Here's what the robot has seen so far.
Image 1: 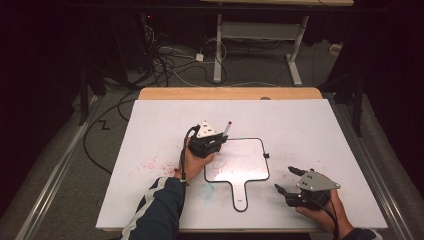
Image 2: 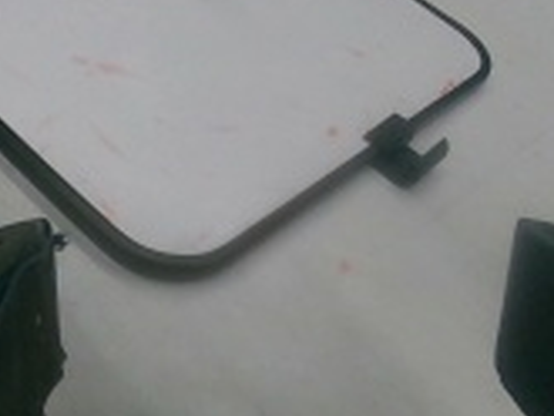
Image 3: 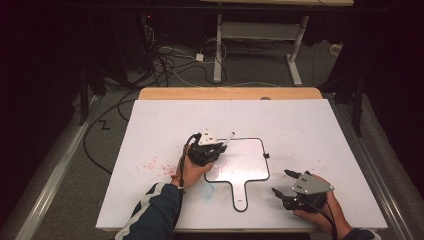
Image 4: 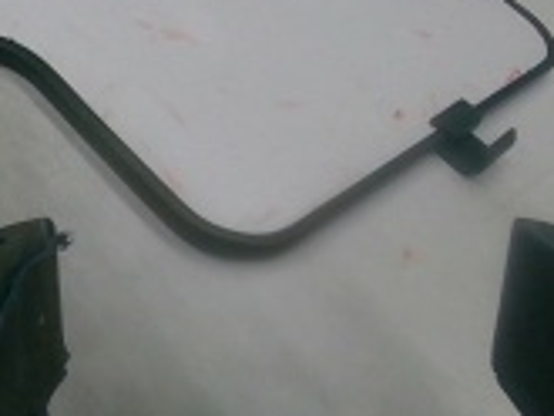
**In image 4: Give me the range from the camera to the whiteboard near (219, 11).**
195mm

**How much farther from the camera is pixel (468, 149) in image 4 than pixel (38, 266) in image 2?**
104mm

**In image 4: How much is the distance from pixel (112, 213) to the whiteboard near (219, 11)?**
73mm

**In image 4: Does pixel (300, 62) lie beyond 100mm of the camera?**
Yes

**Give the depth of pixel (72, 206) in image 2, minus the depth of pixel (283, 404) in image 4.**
21mm

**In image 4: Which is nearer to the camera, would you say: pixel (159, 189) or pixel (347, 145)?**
Pixel (159, 189)

